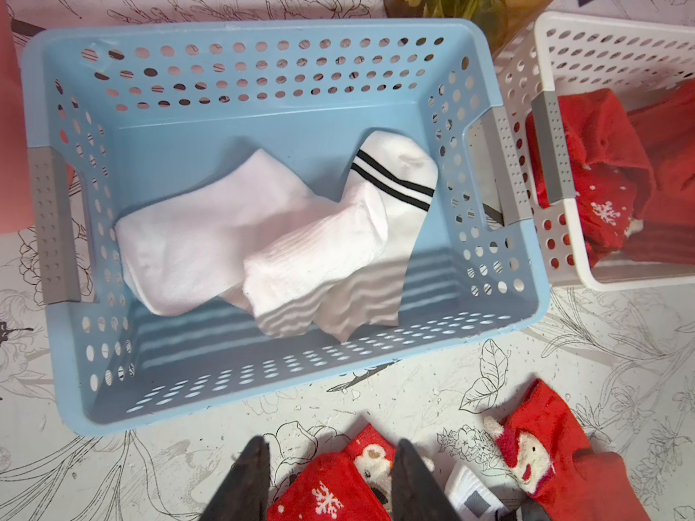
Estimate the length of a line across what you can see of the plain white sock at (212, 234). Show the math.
Physical size ≈ 14.4 cm
Opposite edges: (125, 279), (307, 187)
Size in the image = √((307 − 125)² + (279 − 187)²) = 204 px
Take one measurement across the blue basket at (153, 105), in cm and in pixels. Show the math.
Physical size ≈ 29.2 cm
Opposite edges: (37, 237), (521, 174)
Size in the image = √((521 − 37)² + (237 − 174)²) = 488 px
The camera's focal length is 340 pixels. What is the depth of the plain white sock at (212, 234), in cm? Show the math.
Distance = focal length × physical size ÷ size in the image = 340 × 14.4 ÷ 204 = 24.0 cm
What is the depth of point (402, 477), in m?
0.08
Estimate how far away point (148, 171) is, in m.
0.26
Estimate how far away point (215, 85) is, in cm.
24.9
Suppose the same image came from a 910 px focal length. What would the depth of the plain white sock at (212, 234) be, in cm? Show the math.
Distance = focal length × physical size ÷ size in the image = 910 × 14.4 ÷ 204 = 64.2 cm
